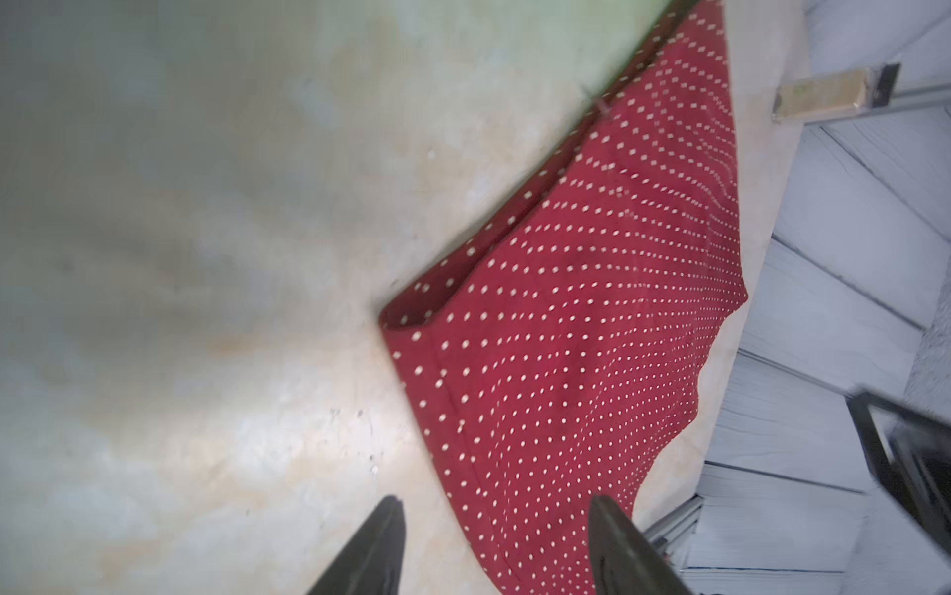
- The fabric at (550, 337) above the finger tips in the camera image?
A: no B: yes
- B: yes
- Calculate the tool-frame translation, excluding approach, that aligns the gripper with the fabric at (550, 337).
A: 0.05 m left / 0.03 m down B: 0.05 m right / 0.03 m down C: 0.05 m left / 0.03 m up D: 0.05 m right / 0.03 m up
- B: 0.05 m right / 0.03 m down
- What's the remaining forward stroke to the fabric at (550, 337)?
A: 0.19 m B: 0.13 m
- B: 0.13 m
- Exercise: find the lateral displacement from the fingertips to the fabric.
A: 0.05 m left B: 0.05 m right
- B: 0.05 m right
